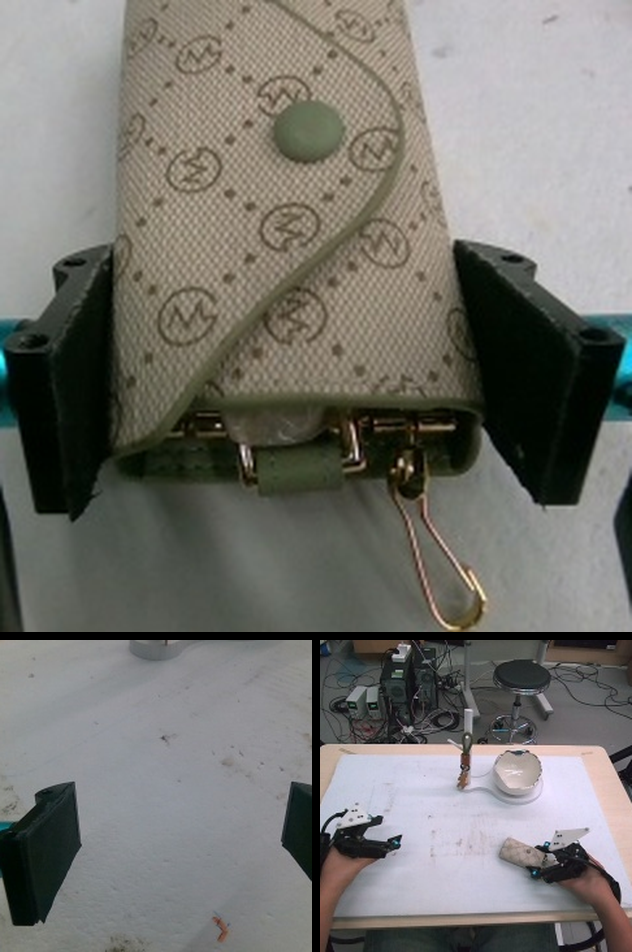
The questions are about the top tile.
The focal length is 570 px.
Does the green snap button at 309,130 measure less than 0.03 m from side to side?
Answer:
yes
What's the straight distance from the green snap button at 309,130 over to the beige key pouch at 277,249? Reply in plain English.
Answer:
Straight-line distance, the green snap button at 309,130 to the beige key pouch at 277,249: 0.019 m.
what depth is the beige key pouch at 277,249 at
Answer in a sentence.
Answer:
Along the camera's viewing axis, the beige key pouch at 277,249 is 0.082 m out.
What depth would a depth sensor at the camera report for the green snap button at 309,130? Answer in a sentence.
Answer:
The green snap button at 309,130 lies at roughly 0.085 m from the camera.
